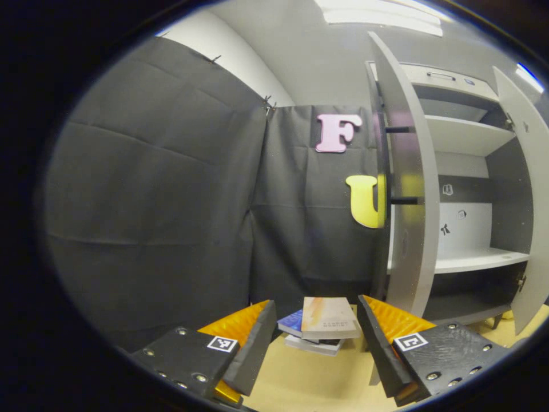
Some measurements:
<question>For this image, determine the depth of the spot at pixel (346, 177). (Unit: cm)</question>
<answer>95.7 centimetres.</answer>
<question>When you look at this photo, can you tell me which of the two, the spot at pixel (318, 139) or the spot at pixel (372, 252), is positioned farther away from the camera that took it?</question>
<answer>The spot at pixel (318, 139).</answer>
<question>Verify: the spot at pixel (245, 117) has smaller depth from the camera than the spot at pixel (328, 242).</question>
<answer>No.</answer>
<question>am i right that the spot at pixel (301, 152) is further from camera than the spot at pixel (189, 229)</question>
<answer>Yes.</answer>
<question>I'd like to know the distance between the spot at pixel (245, 117) and the spot at pixel (318, 139). (Unit: cm)</question>
<answer>52.2 centimetres.</answer>
